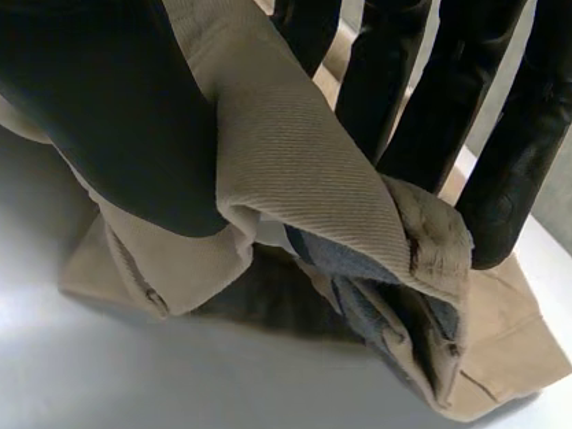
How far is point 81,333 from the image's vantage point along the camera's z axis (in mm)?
182

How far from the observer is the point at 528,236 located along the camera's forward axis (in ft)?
1.880

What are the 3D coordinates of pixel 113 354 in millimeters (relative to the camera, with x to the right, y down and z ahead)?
(-58, 47, 183)

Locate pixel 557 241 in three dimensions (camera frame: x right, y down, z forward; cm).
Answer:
(32.6, 3.3, 62.8)

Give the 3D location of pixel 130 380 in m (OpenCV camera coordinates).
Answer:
(-0.051, 0.055, 0.179)

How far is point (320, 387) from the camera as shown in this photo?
0.224m

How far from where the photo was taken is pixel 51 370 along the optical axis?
0.167 m

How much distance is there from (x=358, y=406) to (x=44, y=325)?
0.130 metres

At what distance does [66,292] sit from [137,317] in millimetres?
26

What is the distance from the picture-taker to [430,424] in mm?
245

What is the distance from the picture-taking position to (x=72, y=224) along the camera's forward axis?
0.707ft

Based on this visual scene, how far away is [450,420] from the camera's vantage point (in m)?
0.255

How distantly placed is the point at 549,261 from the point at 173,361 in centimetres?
48.0

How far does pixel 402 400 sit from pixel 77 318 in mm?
149

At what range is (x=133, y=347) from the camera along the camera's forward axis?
18.9cm

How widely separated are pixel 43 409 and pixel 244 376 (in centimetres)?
7.4

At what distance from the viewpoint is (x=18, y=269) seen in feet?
0.615
